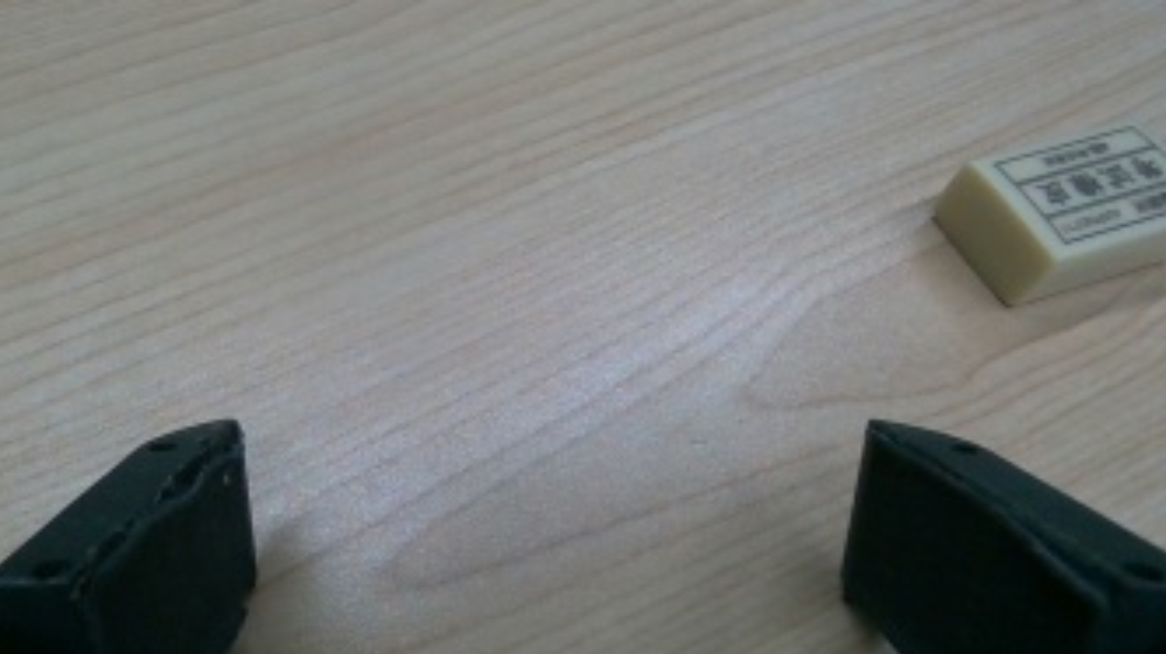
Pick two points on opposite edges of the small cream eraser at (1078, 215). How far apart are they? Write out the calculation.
Physical span ≈ 2.3 cm
Opposite edges: (1057, 145), (1097, 279)
Span in pixels = √((1097 - 1057)² + (279 - 145)²) = 140 px
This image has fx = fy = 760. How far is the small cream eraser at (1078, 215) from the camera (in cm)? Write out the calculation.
Depth = focal length · physical span / span in pixels = 760 · 2.3 / 140 = 12.5 cm
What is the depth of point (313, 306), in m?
0.12
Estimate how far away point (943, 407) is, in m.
0.12
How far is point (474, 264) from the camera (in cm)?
12.8
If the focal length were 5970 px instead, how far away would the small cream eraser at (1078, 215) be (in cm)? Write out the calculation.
Depth = focal length · physical span / span in pixels = 5970 · 2.3 / 140 = 98.1 cm
